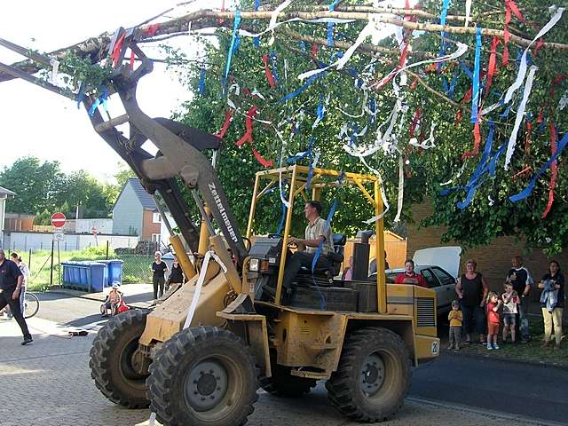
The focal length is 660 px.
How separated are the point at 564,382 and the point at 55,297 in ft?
57.8

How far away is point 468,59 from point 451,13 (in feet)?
3.13

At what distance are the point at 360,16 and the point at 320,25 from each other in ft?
6.75

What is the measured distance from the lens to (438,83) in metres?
9.48

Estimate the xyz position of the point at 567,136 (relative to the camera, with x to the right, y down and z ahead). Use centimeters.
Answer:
(280, -76, 648)

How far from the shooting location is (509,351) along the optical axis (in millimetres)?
12359

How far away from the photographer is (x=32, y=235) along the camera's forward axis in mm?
55062

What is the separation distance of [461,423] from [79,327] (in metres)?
10.8

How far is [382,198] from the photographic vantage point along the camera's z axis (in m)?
7.80

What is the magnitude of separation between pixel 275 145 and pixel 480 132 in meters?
2.77

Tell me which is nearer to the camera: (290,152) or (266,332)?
(266,332)

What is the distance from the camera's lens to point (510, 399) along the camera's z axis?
28.7 feet

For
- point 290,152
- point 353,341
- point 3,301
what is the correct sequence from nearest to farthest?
point 353,341
point 290,152
point 3,301

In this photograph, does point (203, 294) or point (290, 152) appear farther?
point (290, 152)

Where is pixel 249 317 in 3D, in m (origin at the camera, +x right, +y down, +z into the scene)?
(-0.35, 1.05, 6.64)

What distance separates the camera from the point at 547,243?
12609mm

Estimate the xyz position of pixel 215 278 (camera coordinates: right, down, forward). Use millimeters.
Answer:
(-756, 717, 7219)

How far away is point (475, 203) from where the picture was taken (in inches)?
456

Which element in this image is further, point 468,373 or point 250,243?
point 468,373

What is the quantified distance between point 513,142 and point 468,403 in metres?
3.81

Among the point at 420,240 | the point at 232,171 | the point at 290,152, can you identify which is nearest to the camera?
the point at 290,152

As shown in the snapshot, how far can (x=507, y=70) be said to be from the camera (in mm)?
8352

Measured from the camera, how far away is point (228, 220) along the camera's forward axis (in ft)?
23.1
